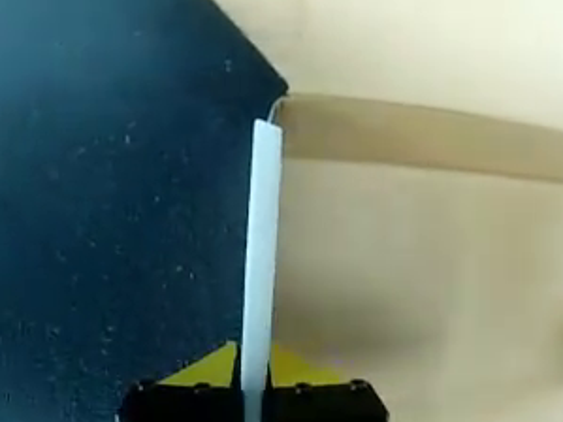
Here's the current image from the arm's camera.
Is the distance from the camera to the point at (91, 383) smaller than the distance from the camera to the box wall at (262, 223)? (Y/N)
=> N
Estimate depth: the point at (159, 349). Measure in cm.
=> 11.5 cm
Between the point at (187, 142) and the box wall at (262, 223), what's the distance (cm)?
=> 4.4 cm
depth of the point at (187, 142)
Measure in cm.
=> 11.7 cm
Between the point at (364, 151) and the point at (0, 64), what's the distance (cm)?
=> 13.1 cm
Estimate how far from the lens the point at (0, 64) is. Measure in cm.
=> 11.0 cm
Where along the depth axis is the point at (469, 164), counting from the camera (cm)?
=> 12.0 cm
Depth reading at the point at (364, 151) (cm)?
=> 12.0 cm
